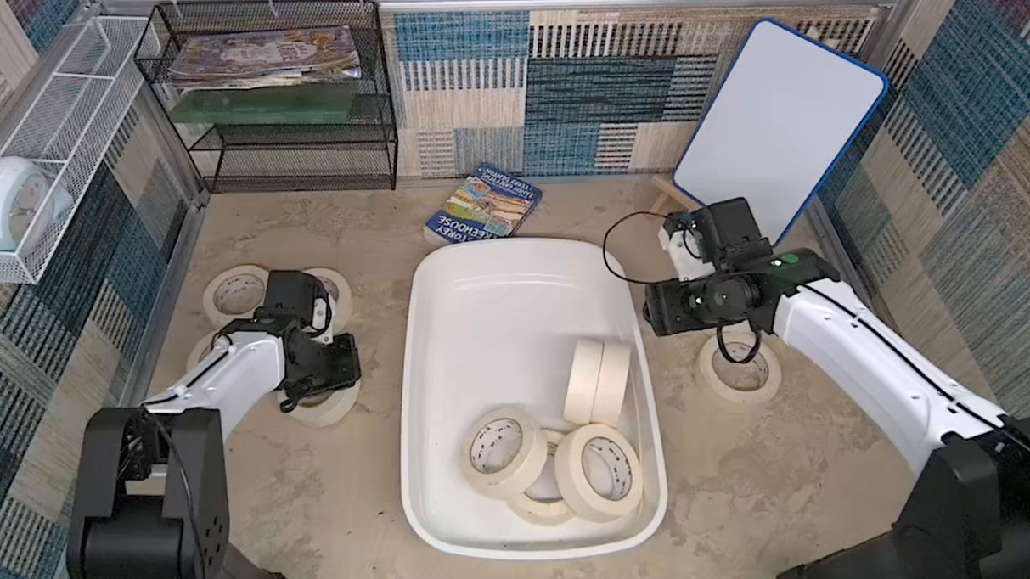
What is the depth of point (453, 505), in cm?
84.6
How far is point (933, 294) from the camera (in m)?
0.958
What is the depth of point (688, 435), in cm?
91.7
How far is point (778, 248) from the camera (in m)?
1.011
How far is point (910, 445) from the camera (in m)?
0.471
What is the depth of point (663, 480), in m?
0.786
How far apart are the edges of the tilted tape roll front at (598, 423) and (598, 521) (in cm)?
12.1
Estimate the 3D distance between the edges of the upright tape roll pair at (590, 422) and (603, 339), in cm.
11.2
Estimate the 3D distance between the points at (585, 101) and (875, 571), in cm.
82.1
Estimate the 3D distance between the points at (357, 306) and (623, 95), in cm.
59.1
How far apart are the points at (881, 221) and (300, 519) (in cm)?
101.9
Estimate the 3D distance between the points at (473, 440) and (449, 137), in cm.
57.0
